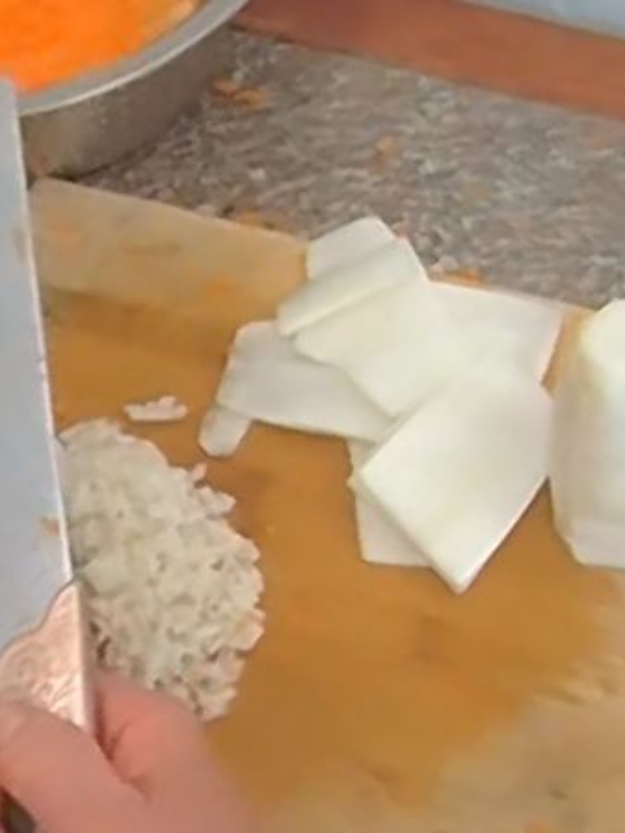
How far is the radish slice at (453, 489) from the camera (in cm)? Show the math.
Endpoints: (546, 390), (404, 534)
Actual size ≈ 7.7 cm
Size in the image = √((546 - 404)² + (534 - 390)²) = 202 px
Focal length ≈ 1210 px
Depth = focal length × actual size / size in the image = 1210 × 7.7 / 202 = 46.1 cm
